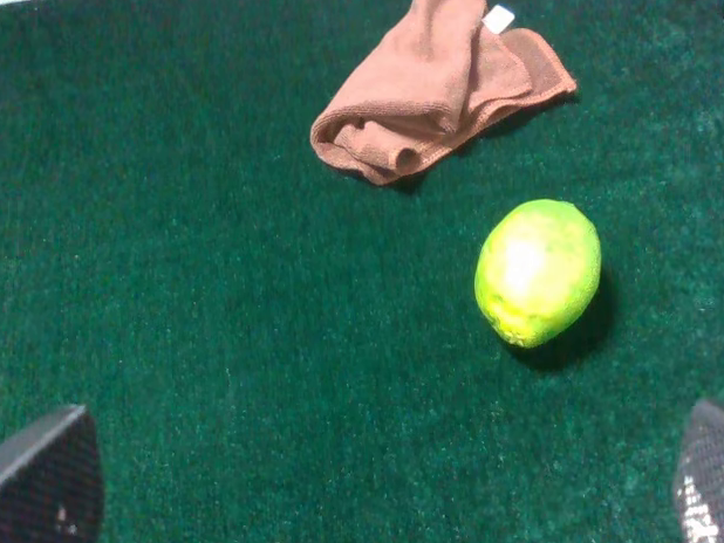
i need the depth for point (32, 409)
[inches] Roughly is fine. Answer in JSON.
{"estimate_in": 16}
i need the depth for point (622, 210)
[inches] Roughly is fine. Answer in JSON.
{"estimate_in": 18}
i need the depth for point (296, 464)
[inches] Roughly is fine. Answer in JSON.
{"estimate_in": 15}
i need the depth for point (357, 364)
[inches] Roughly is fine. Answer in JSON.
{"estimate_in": 16}
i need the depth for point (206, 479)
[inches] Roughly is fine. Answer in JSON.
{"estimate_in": 15}
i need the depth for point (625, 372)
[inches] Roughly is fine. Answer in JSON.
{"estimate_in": 15}
